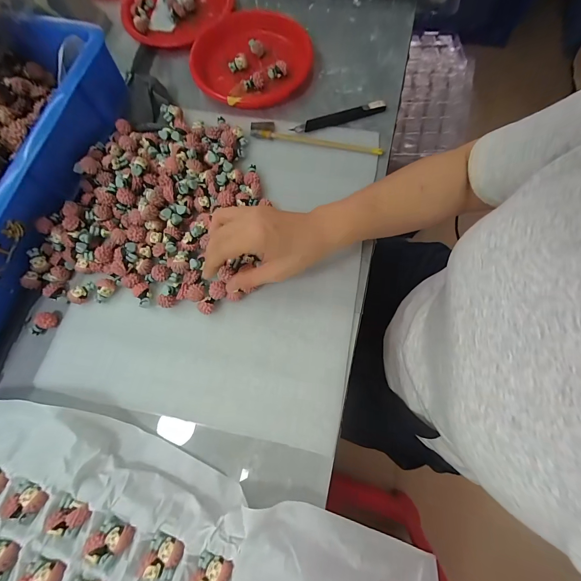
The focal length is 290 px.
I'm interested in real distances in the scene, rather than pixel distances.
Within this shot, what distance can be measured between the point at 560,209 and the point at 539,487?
0.579ft

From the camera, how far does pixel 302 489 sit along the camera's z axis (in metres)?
0.301

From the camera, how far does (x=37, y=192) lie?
34.6cm

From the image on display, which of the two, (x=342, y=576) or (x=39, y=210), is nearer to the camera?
(x=342, y=576)

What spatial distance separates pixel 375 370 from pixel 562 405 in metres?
0.299

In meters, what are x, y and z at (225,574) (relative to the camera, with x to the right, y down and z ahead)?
(-0.055, 0.241, 0.263)

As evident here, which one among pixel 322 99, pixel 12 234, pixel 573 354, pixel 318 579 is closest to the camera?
pixel 573 354

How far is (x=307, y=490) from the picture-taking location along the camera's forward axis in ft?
0.987

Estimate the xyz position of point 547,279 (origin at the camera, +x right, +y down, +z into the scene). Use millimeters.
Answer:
(173, -8, 194)

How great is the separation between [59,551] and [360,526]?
27.3cm

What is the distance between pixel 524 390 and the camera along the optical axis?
194 millimetres

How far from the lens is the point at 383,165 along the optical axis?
0.388 metres

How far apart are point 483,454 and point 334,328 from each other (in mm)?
166

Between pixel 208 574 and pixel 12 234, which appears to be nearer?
pixel 208 574

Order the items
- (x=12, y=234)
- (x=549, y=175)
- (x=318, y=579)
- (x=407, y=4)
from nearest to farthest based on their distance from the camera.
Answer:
1. (x=549, y=175)
2. (x=318, y=579)
3. (x=12, y=234)
4. (x=407, y=4)

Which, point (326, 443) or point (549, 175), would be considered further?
point (326, 443)

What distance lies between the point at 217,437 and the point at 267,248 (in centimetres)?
20.5

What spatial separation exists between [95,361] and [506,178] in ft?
1.535

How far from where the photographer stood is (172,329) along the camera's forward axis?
34.1 cm

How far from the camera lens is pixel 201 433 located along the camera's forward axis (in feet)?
1.029

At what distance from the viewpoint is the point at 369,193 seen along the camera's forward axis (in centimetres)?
30.0

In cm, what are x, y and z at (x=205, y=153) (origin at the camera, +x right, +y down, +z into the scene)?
(-11.4, -18.5, 38.3)

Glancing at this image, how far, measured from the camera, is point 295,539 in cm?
27.2
